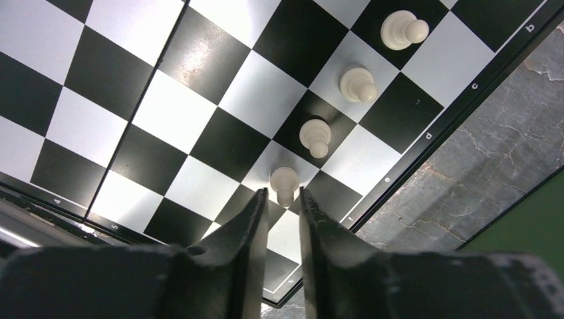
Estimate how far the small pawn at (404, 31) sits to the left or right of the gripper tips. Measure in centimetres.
5 centimetres right
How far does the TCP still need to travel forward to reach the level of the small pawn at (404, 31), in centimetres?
approximately 3 centimetres
